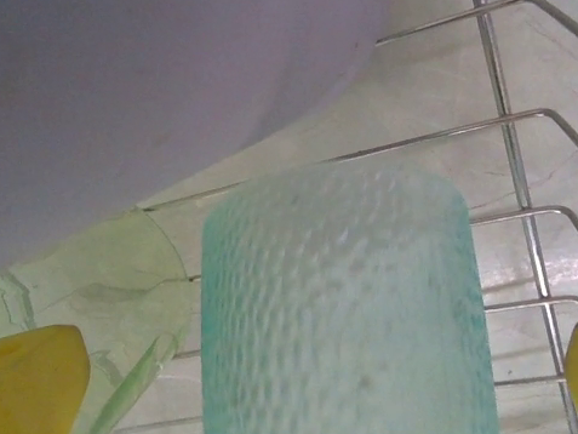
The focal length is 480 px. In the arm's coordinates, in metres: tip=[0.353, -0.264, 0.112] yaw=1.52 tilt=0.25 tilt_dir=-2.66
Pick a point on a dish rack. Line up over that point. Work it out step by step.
Dish rack: at (508, 120)
Going straight down, the gripper lands at: (354, 206)
Error right in the picture ≈ 0.052 m
Error up in the picture ≈ 0.034 m
Picture right, in the arm's axes = (cos(yaw), sin(yaw)) = (cos(1.52), sin(1.52)) = (0.051, 0.999)
Picture up, in the arm's axes = (-sin(yaw), cos(yaw)) = (-0.999, 0.051)
Move = error right * picture right + error up * picture up = 0.052 * (0.051, 0.999) + 0.034 * (-0.999, 0.051) = (-0.031, 0.054) m
Target = tip + move = (0.353, -0.264) + (-0.031, 0.054) = (0.322, -0.210) m
Distance to move = sqrt((-0.031)^2 + 0.054^2) = 0.062 m
Already lined up (within 0.02 m)? 0.062 >= 0.02, so no
